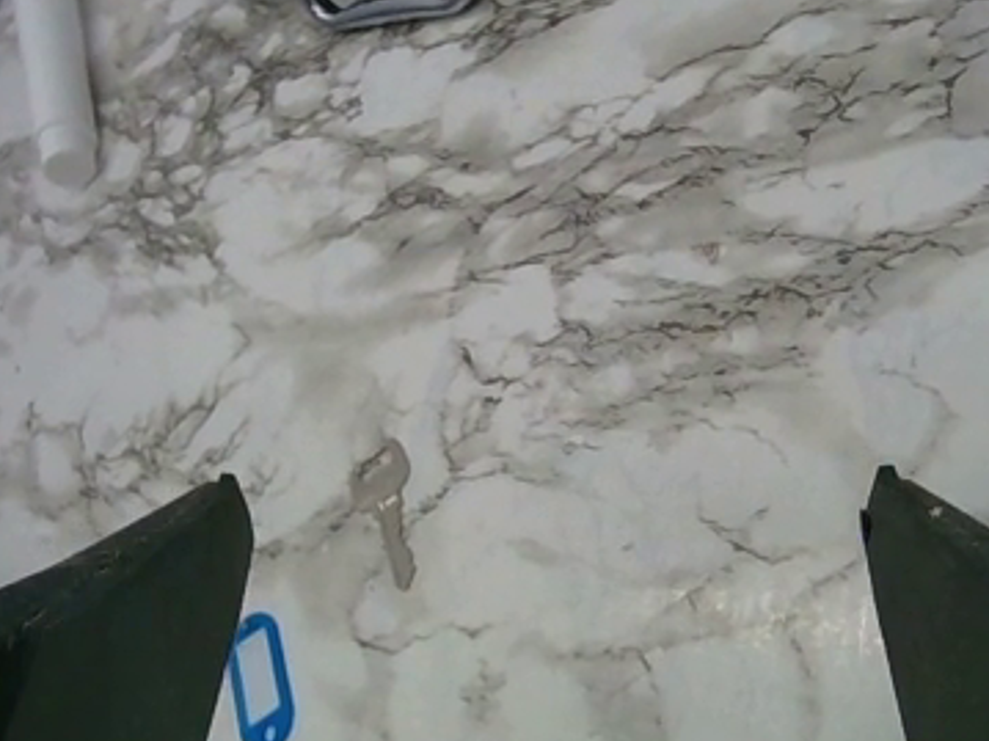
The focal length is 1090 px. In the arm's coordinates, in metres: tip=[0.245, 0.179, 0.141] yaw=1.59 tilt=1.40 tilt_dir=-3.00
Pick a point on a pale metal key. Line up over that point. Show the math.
Pale metal key: at (381, 480)
Where the gripper would land: (893, 674)
Error right in the image ≈ -0.162 m
Error up in the image ≈ 0.083 m
Image right, in the arm's axes = (cos(yaw), sin(yaw)) = (cos(1.59), sin(1.59)) = (-0.019, 1.000)
Image up, in the arm's axes = (-sin(yaw), cos(yaw)) = (-1.000, -0.019)
Move = error right · image right + error up · image up = -0.162 · (-0.019, 1.000) + 0.083 · (-1.000, -0.019) = (-0.080, -0.164) m
Target = tip + move = (0.245, 0.179) + (-0.080, -0.164) = (0.165, 0.015) m
Length of the move = √((-0.080)² + (-0.164)²) = 0.182 m
Already lined up (within 0.02 m)? 0.182 ≥ 0.02, so no
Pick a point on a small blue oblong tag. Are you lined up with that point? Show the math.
Small blue oblong tag: at (265, 701)
Where the gripper would land: (893, 674)
Error right in the image ≈ -0.211 m
Error up in the image ≈ 0.018 m (measured parallel to the ground, though from here the point appears below the landing spot)
Image right, in the arm's axes = (cos(yaw), sin(yaw)) = (cos(1.59), sin(1.59)) = (-0.019, 1.000)
Image up, in the arm's axes = (-sin(yaw), cos(yaw)) = (-1.000, -0.019)
Move = error right · image right + error up · image up = -0.211 · (-0.019, 1.000) + 0.018 · (-1.000, -0.019) = (-0.014, -0.211) m
Target = tip + move = (0.245, 0.179) + (-0.014, -0.211) = (0.231, -0.032) m
Length of the move = √((-0.014)² + (-0.211)²) = 0.211 m
Lined up (within 0.02 m)? 0.211 ≥ 0.02, so no
